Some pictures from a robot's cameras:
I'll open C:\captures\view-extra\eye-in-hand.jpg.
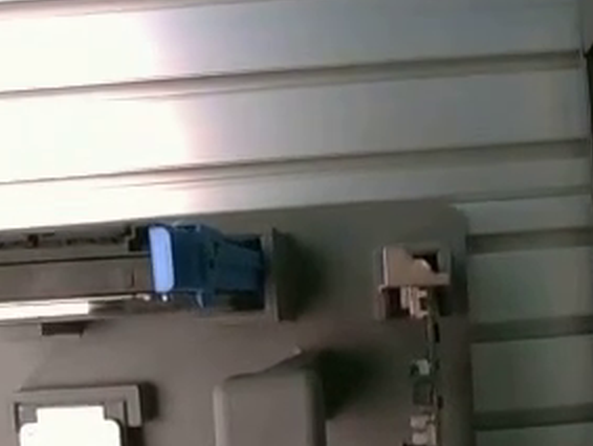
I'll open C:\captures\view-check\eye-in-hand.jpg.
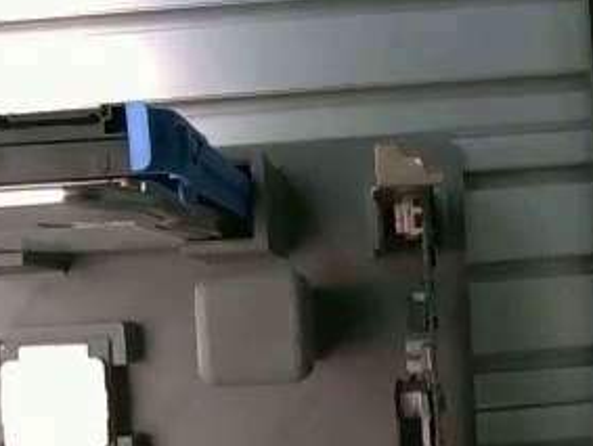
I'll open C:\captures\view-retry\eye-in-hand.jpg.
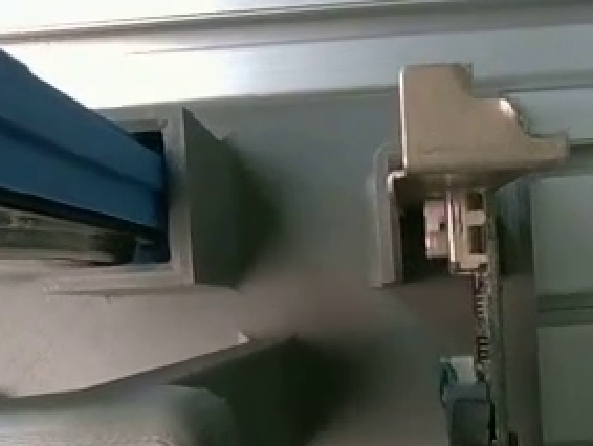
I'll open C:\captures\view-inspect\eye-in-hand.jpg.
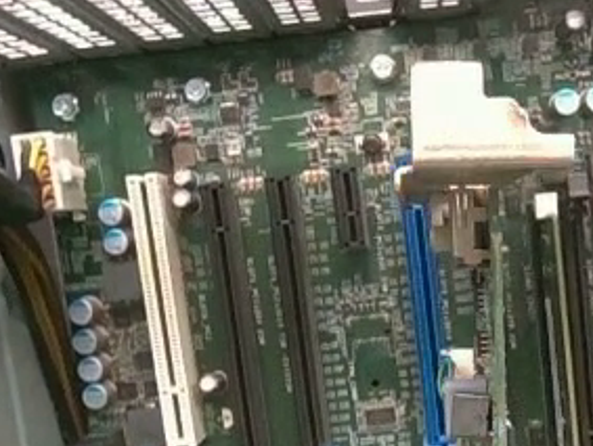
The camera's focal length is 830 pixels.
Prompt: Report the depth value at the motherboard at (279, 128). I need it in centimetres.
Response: Depth: 26.9 cm.

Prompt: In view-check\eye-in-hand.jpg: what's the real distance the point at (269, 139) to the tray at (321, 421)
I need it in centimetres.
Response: roughly 12.4 cm

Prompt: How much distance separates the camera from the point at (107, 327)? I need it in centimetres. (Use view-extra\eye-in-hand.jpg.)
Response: The camera is 37.7 cm from the point at (107, 327).

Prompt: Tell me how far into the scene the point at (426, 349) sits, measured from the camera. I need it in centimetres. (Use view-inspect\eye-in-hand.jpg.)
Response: Its depth is about 25.5 cm.

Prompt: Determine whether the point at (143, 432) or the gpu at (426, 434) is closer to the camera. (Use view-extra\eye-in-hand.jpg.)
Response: The gpu at (426, 434) is nearer the lens.

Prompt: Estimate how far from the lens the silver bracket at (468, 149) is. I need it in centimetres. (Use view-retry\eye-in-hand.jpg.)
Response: It's roughly 9.5 cm from the lens.

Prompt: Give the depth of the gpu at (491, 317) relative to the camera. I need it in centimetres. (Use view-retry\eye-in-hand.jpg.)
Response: About 13.9 cm.

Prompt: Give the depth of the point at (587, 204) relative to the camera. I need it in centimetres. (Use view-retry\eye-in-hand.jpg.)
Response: It's roughly 21.2 cm from the lens.

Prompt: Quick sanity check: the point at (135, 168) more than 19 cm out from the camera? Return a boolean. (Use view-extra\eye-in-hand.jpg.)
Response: True

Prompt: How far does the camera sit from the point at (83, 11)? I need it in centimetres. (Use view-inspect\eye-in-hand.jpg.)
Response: Roughly 22.6 cm from the viewpoint.

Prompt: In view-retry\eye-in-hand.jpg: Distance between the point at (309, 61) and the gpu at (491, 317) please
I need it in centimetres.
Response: Close to 10.8 cm.

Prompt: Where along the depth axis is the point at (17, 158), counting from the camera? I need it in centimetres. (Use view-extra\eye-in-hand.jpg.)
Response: Roughly 39.6 cm from the viewpoint.

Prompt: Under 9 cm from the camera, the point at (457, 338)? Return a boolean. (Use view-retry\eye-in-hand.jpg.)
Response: False

